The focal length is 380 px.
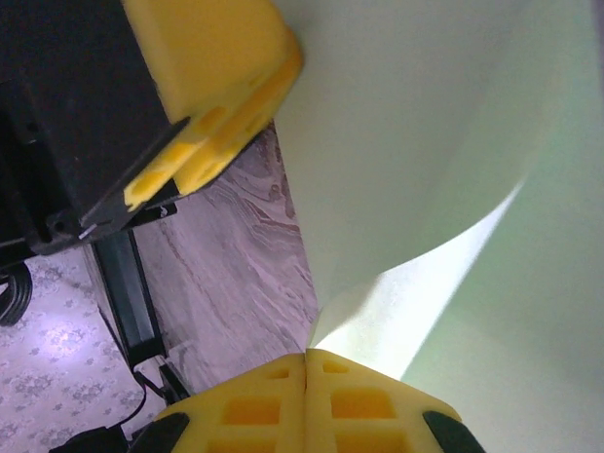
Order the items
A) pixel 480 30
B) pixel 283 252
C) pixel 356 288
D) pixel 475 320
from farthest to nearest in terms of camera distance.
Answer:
pixel 283 252, pixel 356 288, pixel 475 320, pixel 480 30

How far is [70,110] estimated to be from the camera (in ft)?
0.285

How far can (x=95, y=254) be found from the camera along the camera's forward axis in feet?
1.297

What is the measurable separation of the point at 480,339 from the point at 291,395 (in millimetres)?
55

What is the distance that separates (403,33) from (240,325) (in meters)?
0.192

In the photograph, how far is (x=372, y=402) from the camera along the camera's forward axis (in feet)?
0.233

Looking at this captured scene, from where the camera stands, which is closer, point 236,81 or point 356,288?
point 236,81

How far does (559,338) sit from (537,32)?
62mm

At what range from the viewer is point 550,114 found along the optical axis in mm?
70

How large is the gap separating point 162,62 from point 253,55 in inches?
0.89

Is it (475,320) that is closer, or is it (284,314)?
(475,320)

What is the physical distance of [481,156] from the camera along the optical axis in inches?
3.27

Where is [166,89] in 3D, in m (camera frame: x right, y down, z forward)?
(-0.030, -0.030, 0.083)

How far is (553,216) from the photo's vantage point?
75mm

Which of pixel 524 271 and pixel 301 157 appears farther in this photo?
pixel 301 157

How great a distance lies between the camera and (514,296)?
8.6cm

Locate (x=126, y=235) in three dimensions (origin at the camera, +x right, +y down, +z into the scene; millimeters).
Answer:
(-190, 9, 409)

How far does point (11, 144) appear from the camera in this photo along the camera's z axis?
0.100 meters

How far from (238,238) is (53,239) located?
104 millimetres

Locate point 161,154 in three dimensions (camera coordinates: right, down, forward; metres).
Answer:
(-0.034, -0.017, 0.092)

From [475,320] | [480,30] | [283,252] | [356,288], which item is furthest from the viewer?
[283,252]

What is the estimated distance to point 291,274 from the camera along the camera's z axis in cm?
16.5

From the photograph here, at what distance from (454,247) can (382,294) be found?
0.094 ft
